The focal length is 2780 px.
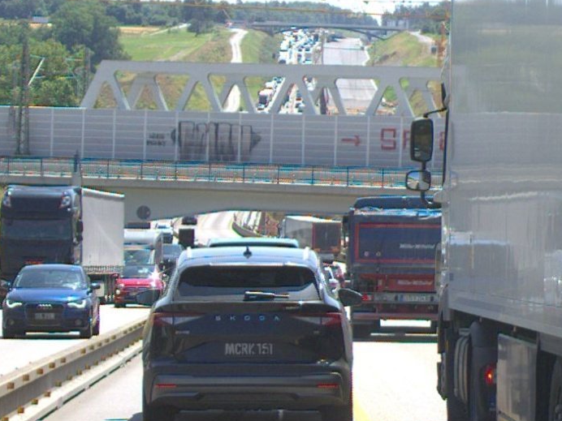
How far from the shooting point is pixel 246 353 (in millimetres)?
22983

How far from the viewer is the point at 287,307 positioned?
22878 mm

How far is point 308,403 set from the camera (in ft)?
75.3

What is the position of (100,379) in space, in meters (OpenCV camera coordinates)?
(-1.96, 1.82, 30.18)

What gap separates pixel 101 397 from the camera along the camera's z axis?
29009 millimetres

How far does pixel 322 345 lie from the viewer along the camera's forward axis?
75.1 feet

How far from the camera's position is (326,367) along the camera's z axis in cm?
2286

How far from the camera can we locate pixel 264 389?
74.9ft

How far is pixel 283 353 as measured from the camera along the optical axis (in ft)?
75.4

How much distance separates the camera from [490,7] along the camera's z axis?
22.0 metres
